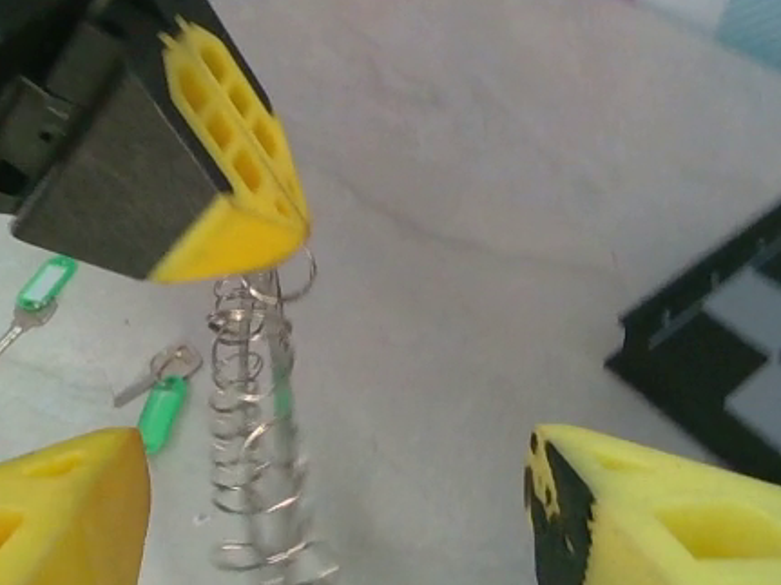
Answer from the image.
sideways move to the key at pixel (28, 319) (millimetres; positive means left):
188
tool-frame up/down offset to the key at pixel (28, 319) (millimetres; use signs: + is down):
194
